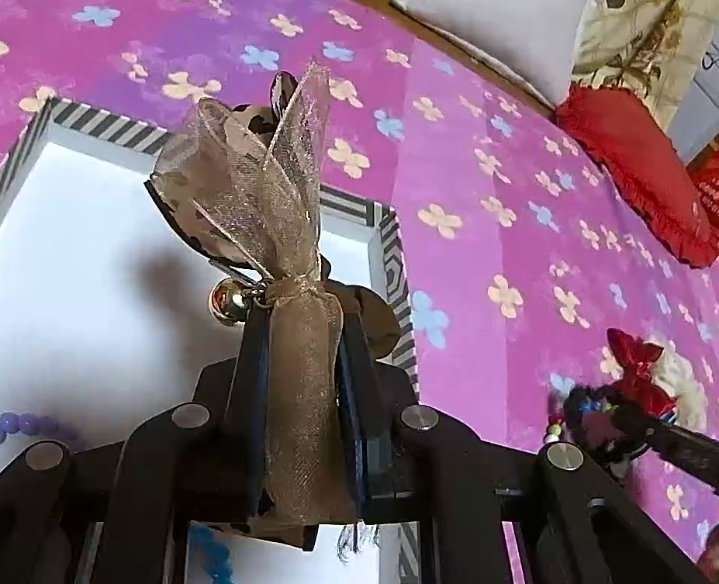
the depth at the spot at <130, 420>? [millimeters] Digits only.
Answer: 190
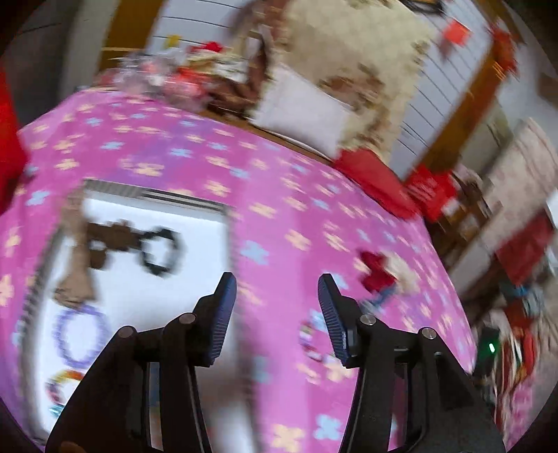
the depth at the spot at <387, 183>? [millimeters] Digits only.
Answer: 754
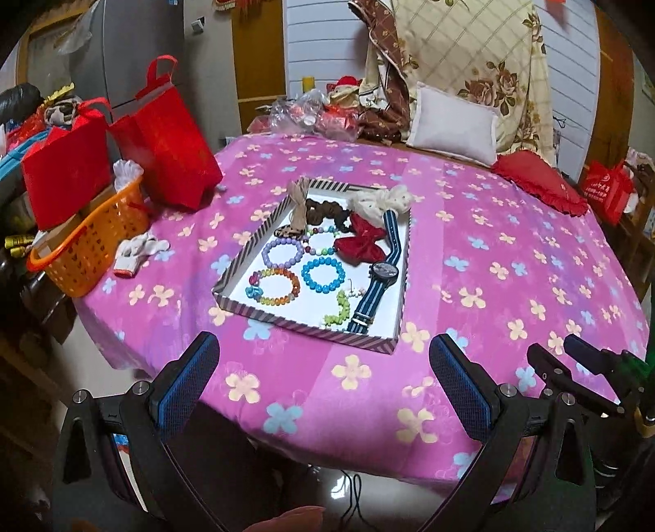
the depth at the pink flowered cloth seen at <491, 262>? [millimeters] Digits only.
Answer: 375
